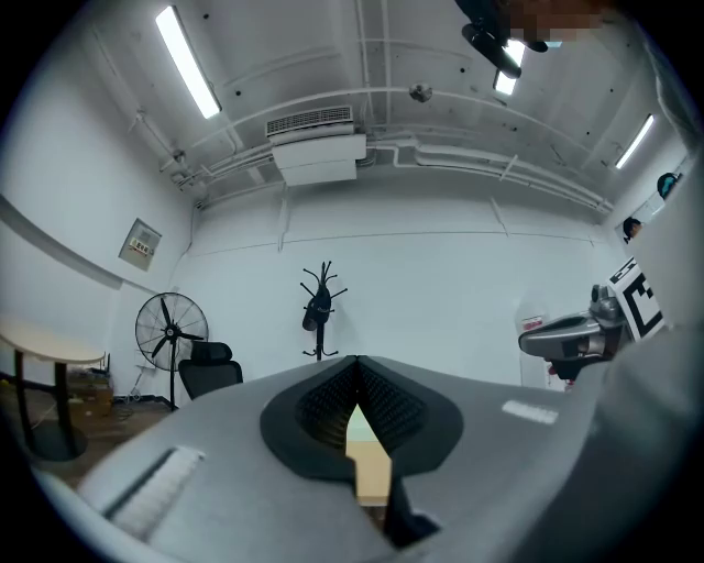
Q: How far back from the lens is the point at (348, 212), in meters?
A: Roughly 1.76 meters
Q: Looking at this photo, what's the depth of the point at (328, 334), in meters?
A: Roughly 1.30 meters
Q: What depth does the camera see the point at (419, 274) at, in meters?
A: Roughly 1.42 meters
